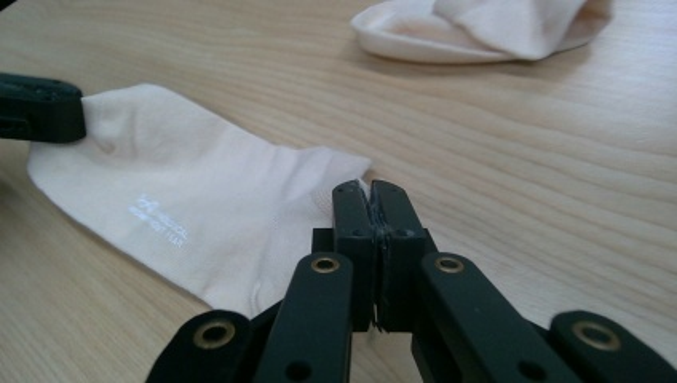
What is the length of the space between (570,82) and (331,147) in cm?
11.5

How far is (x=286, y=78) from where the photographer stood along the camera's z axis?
8.07 inches

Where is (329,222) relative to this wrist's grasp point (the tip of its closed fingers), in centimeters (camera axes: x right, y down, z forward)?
(-1.2, 0.5, 1.8)

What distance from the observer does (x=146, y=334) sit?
13.8 centimetres

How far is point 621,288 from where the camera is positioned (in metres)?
0.11

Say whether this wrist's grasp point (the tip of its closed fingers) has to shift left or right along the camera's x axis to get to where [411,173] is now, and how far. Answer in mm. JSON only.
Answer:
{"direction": "right", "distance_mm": 23}

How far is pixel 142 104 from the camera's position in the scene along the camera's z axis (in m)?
0.18

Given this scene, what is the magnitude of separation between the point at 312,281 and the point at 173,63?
0.23 m

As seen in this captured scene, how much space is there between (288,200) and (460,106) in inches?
3.68

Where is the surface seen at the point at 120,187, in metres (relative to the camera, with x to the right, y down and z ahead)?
(-0.111, -0.002, 0.176)

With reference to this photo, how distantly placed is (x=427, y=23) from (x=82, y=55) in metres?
0.27

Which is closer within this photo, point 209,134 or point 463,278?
point 463,278

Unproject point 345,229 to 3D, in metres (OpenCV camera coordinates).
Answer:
(0.002, 0.009, 0.080)

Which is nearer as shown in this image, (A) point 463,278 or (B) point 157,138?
(A) point 463,278

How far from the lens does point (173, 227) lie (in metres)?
0.16

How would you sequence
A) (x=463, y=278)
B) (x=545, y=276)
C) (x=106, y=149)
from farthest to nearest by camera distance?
(x=106, y=149), (x=545, y=276), (x=463, y=278)

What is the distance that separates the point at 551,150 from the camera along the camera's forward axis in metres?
0.14

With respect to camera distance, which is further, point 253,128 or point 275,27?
point 275,27

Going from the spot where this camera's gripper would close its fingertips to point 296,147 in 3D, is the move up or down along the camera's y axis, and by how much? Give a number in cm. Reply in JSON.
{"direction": "up", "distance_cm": 2.8}

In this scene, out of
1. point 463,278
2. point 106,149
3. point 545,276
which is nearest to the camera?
point 463,278

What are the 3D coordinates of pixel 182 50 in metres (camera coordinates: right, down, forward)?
(-0.111, -0.101, 0.248)

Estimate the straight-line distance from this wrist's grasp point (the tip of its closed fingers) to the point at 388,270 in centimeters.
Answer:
3.7

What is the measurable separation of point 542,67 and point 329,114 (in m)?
0.11

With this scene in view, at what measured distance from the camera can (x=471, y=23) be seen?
173mm

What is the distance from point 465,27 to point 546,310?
136mm

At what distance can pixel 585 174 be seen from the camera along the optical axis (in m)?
0.14

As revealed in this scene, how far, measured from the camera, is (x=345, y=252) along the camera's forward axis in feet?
0.26
